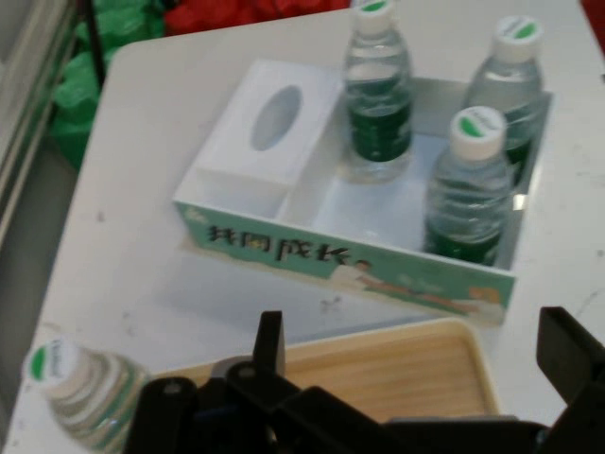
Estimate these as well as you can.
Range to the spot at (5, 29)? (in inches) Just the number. 35.6
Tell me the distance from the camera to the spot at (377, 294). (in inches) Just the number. 20.3
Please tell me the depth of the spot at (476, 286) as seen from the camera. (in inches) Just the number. 17.5
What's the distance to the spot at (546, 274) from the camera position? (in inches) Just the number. 19.6
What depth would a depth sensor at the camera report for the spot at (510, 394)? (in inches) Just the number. 17.6
